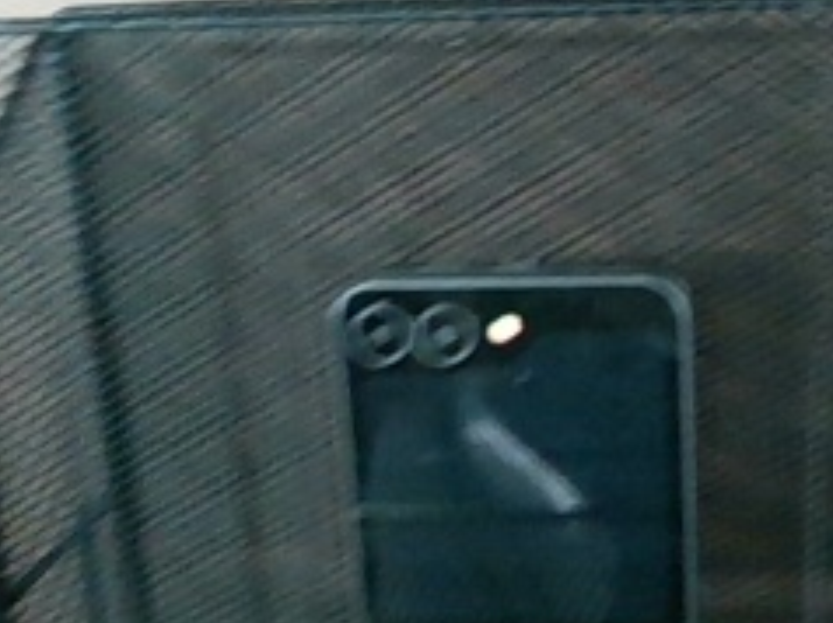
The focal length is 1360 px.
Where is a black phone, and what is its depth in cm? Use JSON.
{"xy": [523, 414], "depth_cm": 27.1}
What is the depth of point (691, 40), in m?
0.328
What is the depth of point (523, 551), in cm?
27.9
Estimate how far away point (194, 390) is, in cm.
37.1
